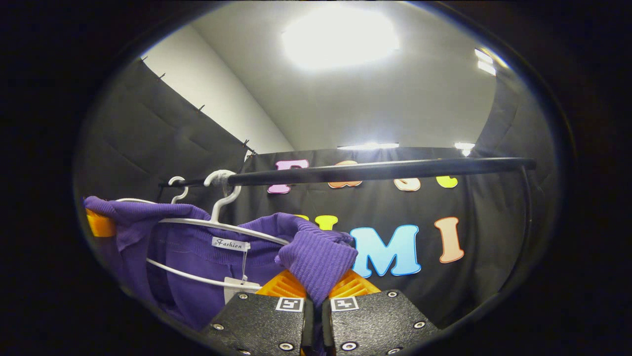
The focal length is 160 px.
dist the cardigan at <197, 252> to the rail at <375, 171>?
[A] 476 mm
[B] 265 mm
[B] 265 mm

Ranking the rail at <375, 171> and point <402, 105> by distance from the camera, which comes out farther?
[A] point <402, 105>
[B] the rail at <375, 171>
[A] point <402, 105>

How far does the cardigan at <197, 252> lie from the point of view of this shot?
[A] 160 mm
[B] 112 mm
[A] 160 mm

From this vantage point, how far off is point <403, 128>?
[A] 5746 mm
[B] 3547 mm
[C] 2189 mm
[C] 2189 mm

